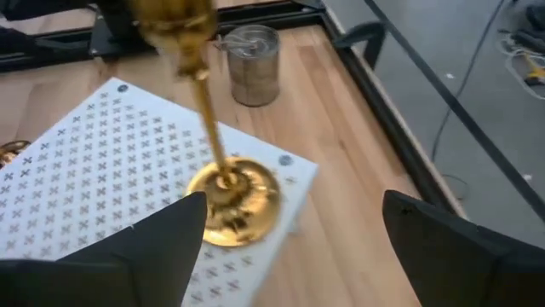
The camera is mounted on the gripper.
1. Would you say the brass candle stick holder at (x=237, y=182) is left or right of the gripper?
left
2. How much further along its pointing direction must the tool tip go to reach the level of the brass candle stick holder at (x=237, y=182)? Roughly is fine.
0.06m
